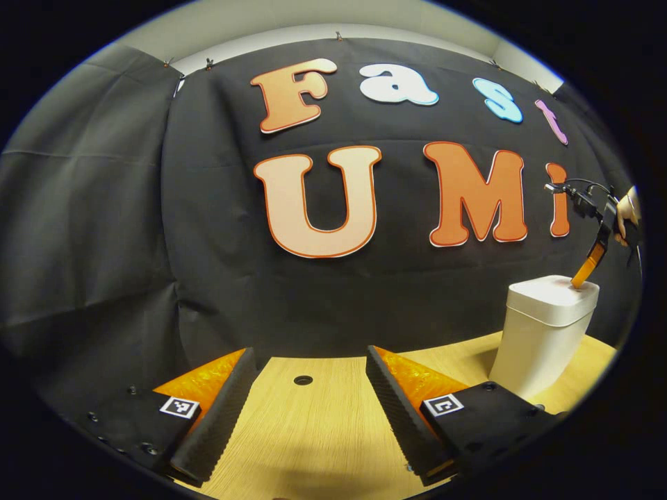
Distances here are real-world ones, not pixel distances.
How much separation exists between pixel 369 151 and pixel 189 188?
0.509 metres

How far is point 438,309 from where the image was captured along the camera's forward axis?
0.631 m

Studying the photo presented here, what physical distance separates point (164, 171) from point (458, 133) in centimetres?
86.2

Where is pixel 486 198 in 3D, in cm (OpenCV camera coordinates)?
(45.4, -17.0, 52.5)

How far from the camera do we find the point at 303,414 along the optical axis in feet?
1.254

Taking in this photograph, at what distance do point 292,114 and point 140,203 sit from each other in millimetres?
502

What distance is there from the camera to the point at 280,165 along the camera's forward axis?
22.06 inches

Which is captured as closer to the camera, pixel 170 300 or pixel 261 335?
pixel 170 300

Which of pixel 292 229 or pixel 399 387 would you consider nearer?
pixel 399 387

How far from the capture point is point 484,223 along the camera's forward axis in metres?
0.539

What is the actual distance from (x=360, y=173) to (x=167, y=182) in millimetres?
539

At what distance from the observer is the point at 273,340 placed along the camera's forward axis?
65.9 cm

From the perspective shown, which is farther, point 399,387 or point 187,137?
point 187,137

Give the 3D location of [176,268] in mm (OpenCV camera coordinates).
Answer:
(-421, 55, 493)

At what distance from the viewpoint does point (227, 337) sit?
22.83 inches

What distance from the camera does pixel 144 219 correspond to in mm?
413

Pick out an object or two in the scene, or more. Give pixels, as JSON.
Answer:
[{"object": "garbage bin", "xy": [540, 348]}]

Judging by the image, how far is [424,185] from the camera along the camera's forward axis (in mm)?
555
